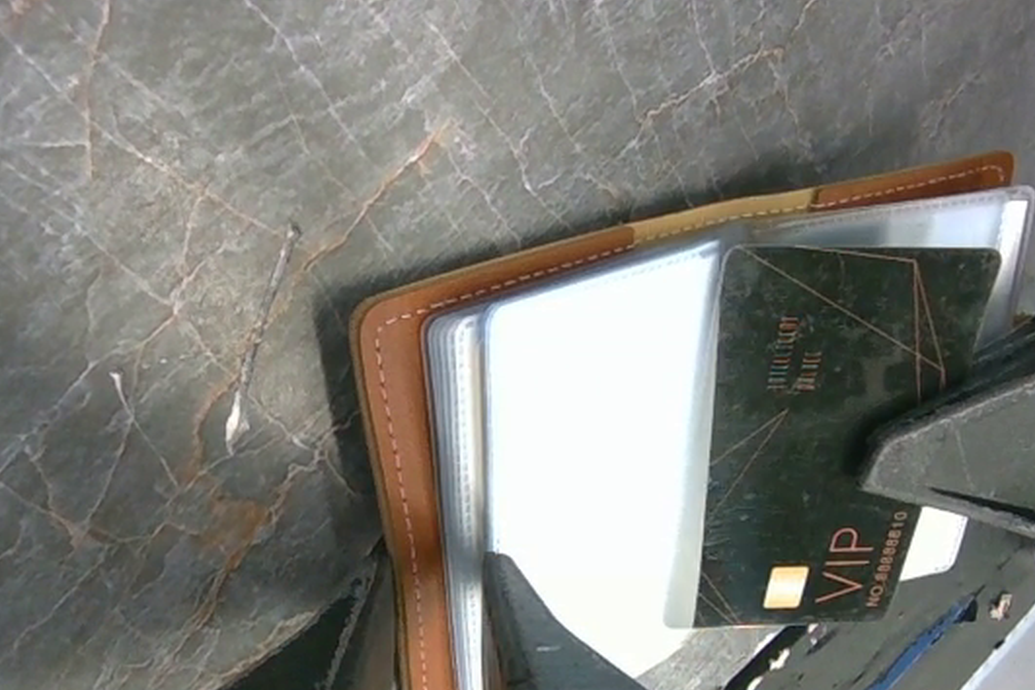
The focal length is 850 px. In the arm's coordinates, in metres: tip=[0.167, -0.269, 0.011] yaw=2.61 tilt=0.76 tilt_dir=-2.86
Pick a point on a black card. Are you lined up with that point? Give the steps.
Black card: pixel (850, 320)
Where the gripper would land if lowered vertically: (428, 572)
Offset right in the picture ≈ 0.082 m
Offset up in the picture ≈ 0.040 m
Picture right, in the arm's axes = (cos(yaw), sin(yaw)) = (cos(2.61), sin(2.61)) = (-0.862, 0.507)
Picture up, in the arm's axes = (-sin(yaw), cos(yaw)) = (-0.507, -0.862)
Move = offset right × picture right + offset up × picture up = 0.082 × (-0.862, 0.507) + 0.040 × (-0.507, -0.862) = (-0.091, 0.007) m
Target = tip + move = (0.167, -0.269) + (-0.091, 0.007) = (0.076, -0.262) m
Length of the move = √((-0.091)² + 0.007²) = 0.091 m
Lined up (within 0.02 m)? 0.091 ≥ 0.02, so no
